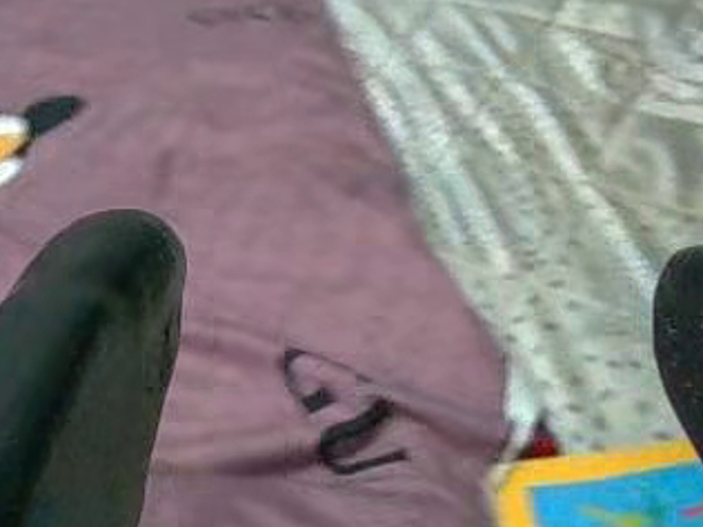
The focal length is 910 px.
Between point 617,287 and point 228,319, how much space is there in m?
0.23

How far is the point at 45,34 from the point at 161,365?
27.20 inches

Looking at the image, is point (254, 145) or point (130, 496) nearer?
point (130, 496)

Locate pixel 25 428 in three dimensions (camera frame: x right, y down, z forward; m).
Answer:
(-0.023, 0.012, 0.065)

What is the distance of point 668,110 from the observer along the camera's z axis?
0.64 meters

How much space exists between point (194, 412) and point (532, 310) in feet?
0.65

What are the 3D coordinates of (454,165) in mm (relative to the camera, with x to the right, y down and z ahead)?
(69, -67, 609)

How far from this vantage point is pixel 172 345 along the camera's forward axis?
0.11m

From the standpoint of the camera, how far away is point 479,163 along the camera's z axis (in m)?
0.61

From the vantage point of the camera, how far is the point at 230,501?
15.63 inches

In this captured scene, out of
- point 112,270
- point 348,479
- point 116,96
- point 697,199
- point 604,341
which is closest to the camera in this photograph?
point 112,270

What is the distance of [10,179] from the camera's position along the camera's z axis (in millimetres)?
603

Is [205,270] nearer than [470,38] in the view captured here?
Yes

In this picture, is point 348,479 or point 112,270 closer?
point 112,270

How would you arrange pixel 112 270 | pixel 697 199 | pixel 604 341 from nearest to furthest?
pixel 112 270 < pixel 604 341 < pixel 697 199

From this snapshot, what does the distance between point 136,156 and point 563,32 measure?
351 mm

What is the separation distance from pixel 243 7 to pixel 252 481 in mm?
441

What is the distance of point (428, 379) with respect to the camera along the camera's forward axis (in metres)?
0.45

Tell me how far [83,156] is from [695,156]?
414 mm

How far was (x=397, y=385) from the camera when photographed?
0.45 metres

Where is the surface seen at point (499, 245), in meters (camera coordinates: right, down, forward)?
(0.090, -0.012, 0.556)

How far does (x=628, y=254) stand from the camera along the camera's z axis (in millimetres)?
544

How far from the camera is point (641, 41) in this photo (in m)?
0.70
